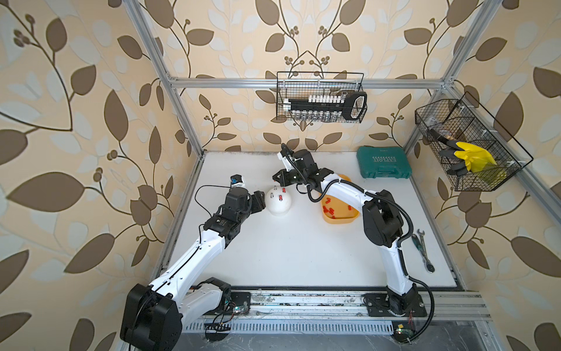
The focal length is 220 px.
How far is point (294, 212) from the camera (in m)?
0.990
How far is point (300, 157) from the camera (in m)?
0.749
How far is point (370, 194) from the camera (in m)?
0.591
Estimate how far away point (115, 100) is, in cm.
68.7
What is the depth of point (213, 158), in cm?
121.8
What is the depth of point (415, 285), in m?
0.652
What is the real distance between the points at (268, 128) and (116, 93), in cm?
63.6
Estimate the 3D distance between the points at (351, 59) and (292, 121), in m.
0.390
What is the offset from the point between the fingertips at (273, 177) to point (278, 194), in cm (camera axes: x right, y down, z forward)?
2.4, 7.1, -2.6
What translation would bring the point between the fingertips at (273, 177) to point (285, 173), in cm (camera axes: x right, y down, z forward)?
5.6, -1.4, -9.0
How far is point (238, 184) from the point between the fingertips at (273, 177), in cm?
22.7
